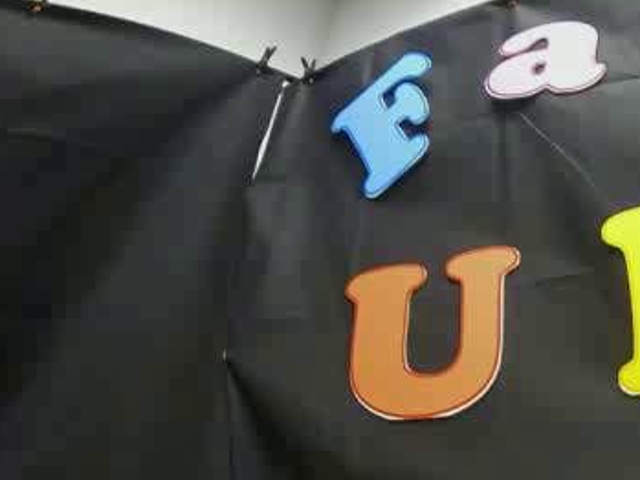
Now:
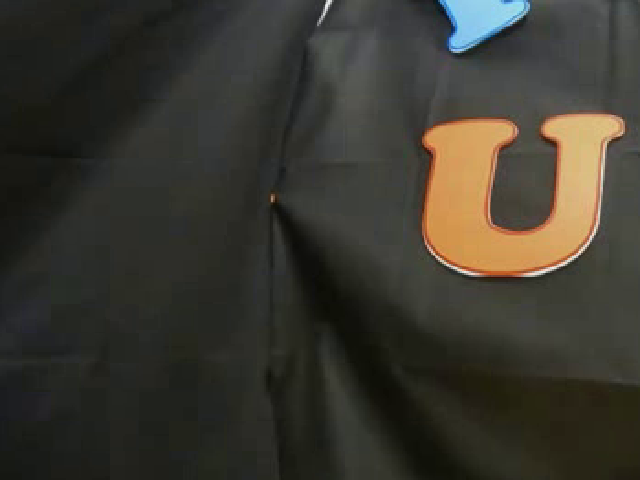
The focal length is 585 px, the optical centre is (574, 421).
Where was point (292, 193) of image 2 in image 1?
[240, 348]
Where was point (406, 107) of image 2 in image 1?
[331, 257]
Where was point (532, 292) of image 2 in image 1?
[449, 431]
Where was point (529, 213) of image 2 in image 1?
[439, 355]
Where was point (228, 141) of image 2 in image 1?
[178, 303]
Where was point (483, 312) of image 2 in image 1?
[408, 453]
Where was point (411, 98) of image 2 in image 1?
[335, 247]
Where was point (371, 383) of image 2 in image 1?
out of view
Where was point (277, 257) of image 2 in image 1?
[234, 407]
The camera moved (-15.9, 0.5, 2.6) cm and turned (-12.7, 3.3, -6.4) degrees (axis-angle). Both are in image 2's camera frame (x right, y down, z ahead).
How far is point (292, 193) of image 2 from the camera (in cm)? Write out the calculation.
In image 1: (240, 348)
Lens distortion: too large to triangulate
Estimated depth ~ 78.3 cm
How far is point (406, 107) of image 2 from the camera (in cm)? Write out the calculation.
In image 1: (331, 257)
Lens distortion: too large to triangulate
Estimated depth ~ 78.5 cm
